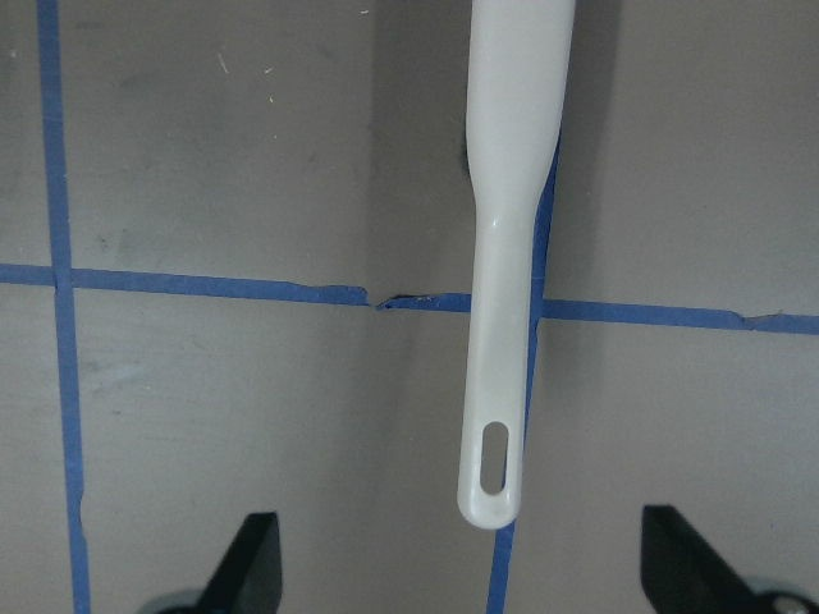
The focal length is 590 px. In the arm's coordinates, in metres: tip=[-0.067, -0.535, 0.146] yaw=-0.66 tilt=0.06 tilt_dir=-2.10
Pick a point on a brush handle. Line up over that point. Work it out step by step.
Brush handle: at (521, 37)
Going straight down, the gripper lands at: (435, 371)
Error right in the image ~ 0.034 m
Error up in the image ~ 0.148 m
Image right, in the arm's axes = (cos(yaw), sin(yaw)) = (cos(-0.66), sin(-0.66)) = (0.790, -0.613)
Image up, in the arm's axes = (-sin(yaw), cos(yaw)) = (0.613, 0.790)
Move = error right * image right + error up * image up = 0.034 * (0.790, -0.613) + 0.148 * (0.613, 0.790) = (0.118, 0.096) m
Goal = tip + move = (-0.067, -0.535) + (0.118, 0.096) = (0.051, -0.439) m
Distance to move = sqrt(0.118**2 + 0.096**2) = 0.152 m
Lined up before the move (within 0.02 m)? 0.152 >= 0.02, so no
